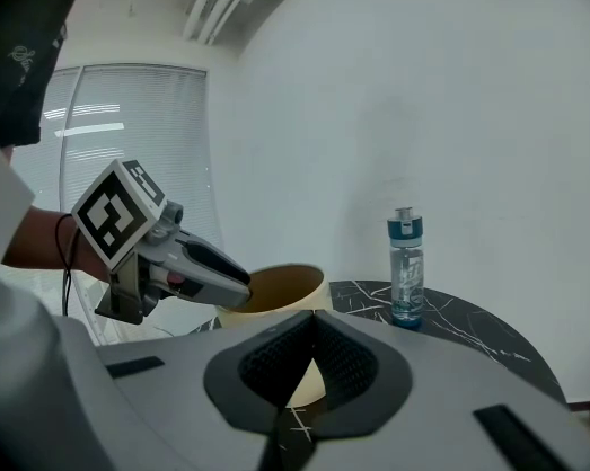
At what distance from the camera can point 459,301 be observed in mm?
308

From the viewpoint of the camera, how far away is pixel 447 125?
0.339m

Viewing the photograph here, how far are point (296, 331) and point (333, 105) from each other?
802 mm

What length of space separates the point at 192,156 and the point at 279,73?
862mm

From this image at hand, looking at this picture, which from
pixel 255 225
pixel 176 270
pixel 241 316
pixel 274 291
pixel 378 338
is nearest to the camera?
pixel 378 338

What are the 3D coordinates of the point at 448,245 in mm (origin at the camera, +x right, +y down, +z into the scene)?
(492, 38, 422)

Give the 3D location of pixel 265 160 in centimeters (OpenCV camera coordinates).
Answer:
(-16.9, -41.1, 89.1)

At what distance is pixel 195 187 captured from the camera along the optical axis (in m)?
1.185

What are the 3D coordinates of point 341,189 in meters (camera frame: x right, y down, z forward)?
(0.188, -0.188, 0.663)

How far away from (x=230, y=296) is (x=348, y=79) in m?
0.837

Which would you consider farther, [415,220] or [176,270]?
[415,220]

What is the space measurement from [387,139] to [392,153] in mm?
57

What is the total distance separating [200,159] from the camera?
1.185 metres

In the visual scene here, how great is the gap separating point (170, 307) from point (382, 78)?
178.8 cm

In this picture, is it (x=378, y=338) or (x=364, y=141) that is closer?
(x=378, y=338)

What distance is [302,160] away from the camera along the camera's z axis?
74.4 centimetres

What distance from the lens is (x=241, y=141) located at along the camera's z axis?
991 millimetres

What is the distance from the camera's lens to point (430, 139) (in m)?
0.391

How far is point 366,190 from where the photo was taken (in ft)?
1.962

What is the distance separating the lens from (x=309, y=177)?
74.1 centimetres

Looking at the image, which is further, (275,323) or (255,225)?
(255,225)

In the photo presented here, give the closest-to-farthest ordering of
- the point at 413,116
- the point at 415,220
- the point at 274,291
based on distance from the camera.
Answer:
the point at 415,220, the point at 274,291, the point at 413,116

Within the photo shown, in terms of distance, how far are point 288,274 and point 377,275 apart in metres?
0.460
